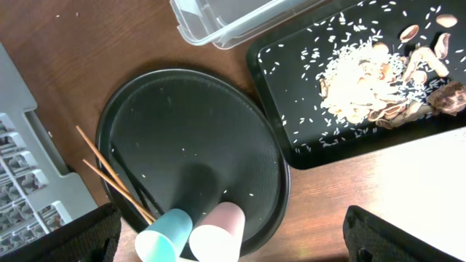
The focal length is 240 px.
(1) As seen by the hand camera, should the hand move up or down to line up on the pink cup?
A. up
B. down
Solution: B
(2) To get my fingers lined up with the pink cup, which way and how far do I move sideways?
A. right 0.9in
B. left 0.9in
Solution: B
(3) how far do the fingers have to go forward to get to the pink cup
A. 25.3in
B. 6.7in
C. 10.4in
D. 16.2in
Solution: B
